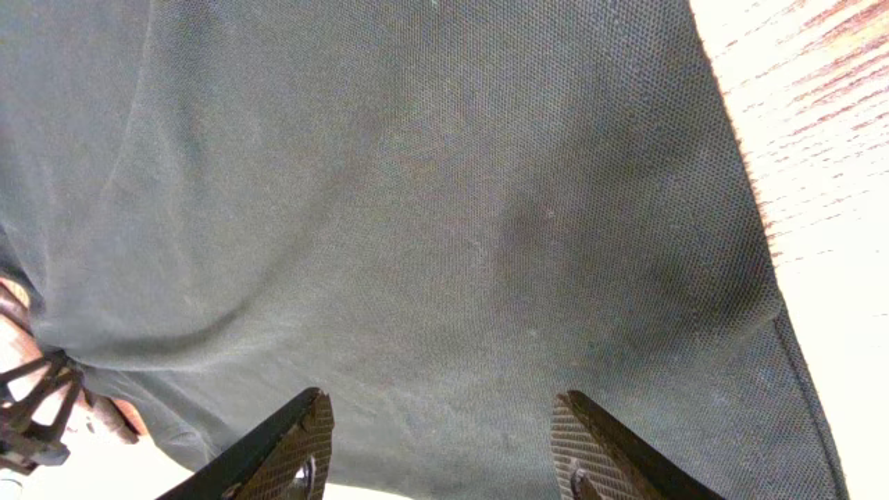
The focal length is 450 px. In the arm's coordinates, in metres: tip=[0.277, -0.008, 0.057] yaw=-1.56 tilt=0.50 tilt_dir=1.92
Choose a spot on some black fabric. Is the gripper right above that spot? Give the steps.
Black fabric: at (391, 202)
Going straight down, the gripper lands at: (538, 252)
Gap right in the image ≈ -0.057 m
Gap up in the image ≈ 0.004 m
Image right, in the arm's axes = (cos(yaw), sin(yaw)) = (cos(-1.56), sin(-1.56)) = (0.011, -1.000)
Image up, in the arm's axes = (-sin(yaw), cos(yaw)) = (1.000, 0.011)
Move = gap right · image right + gap up · image up = -0.057 · (0.011, -1.000) + 0.004 · (1.000, 0.011) = (0.003, 0.057) m
Target = tip + move = (0.277, -0.008) + (0.003, 0.057) = (0.280, 0.049) m
Distance to move = √(0.003² + 0.057²) = 0.057 m
Lined up (within 0.02 m)? 0.057 ≥ 0.02, so no
